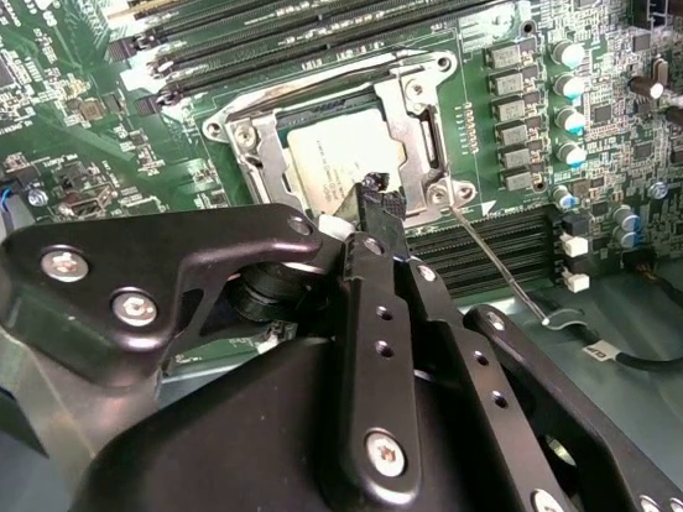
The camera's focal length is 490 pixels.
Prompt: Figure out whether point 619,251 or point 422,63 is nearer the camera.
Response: point 422,63

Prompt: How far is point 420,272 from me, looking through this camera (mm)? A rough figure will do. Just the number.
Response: 126

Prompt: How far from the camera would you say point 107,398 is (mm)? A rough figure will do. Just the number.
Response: 69

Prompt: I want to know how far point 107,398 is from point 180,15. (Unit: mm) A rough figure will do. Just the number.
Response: 151

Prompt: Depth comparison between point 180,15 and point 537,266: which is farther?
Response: point 537,266

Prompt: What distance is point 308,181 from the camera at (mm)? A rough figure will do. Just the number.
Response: 202

